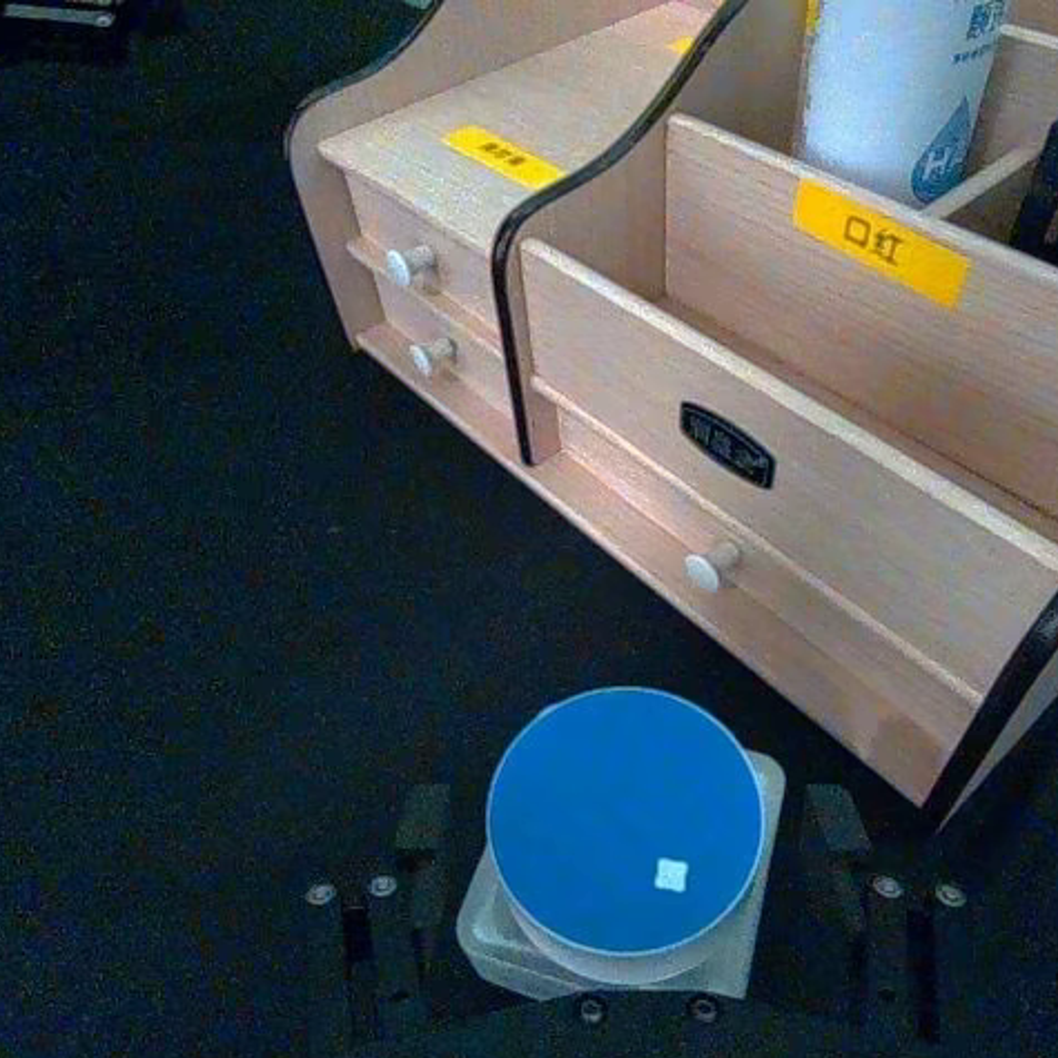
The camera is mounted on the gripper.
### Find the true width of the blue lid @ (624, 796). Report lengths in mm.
About 52 millimeters

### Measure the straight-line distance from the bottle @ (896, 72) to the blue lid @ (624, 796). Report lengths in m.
About 0.178 meters

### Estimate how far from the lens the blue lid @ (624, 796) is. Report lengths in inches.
About 6.7 inches

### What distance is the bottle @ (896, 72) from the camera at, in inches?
About 8.2 inches

